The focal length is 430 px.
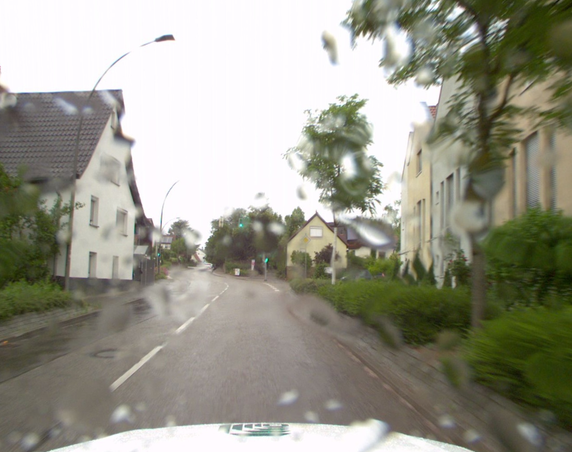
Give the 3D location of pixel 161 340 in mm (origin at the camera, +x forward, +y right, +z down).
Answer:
(8144, -2474, 2226)

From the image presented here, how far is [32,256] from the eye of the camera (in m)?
14.1

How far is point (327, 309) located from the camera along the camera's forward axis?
37.4ft

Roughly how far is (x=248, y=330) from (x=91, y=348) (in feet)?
11.1

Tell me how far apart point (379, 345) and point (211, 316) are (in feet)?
21.3

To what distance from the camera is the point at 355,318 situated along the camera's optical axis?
8.97 m

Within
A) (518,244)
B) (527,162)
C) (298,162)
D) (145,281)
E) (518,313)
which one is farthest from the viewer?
(145,281)

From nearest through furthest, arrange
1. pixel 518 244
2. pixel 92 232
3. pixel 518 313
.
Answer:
pixel 518 313 < pixel 518 244 < pixel 92 232

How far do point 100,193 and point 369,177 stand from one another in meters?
11.3

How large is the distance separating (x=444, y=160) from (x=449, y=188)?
1.28m

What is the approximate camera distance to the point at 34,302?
33.1 feet

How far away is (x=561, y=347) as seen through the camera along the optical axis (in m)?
3.06

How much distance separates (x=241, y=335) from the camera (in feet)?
29.2

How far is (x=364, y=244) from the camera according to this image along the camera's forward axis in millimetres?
54507

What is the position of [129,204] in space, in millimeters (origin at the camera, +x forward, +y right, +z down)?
(21929, -8209, -1059)

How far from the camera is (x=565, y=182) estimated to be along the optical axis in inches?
442

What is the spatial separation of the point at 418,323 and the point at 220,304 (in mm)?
10424

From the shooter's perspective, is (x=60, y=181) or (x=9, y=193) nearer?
(x=9, y=193)

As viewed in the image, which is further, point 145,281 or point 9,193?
point 145,281

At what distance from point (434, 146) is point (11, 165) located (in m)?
16.2

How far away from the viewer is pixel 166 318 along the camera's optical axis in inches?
463

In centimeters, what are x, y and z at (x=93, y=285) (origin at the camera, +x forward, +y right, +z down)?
(1764, -828, 251)

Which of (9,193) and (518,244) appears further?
(9,193)
